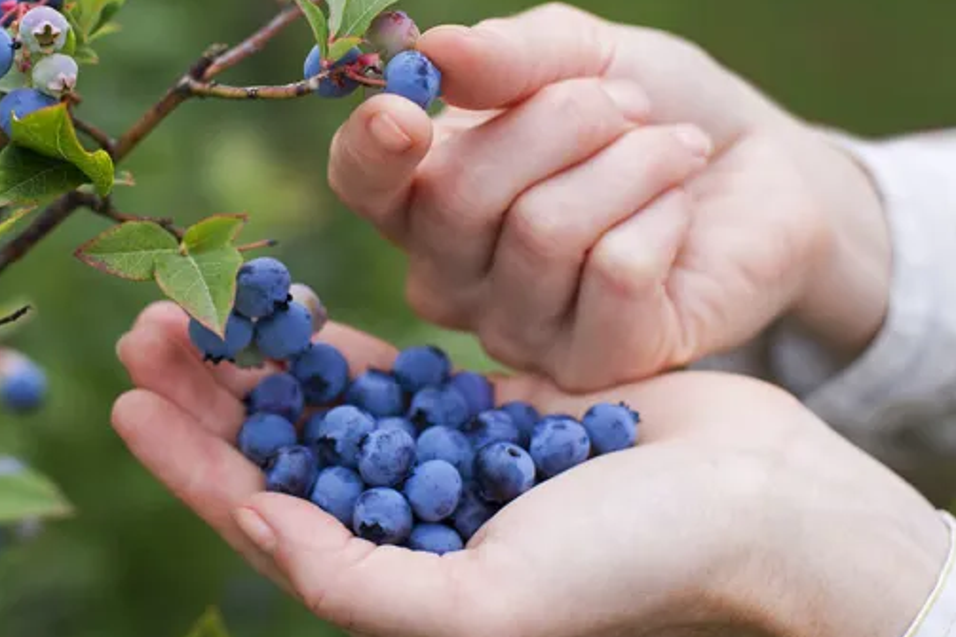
The true length of the pile of blueberries located at [392, 430], not its pixel size, is 12.7 cm.
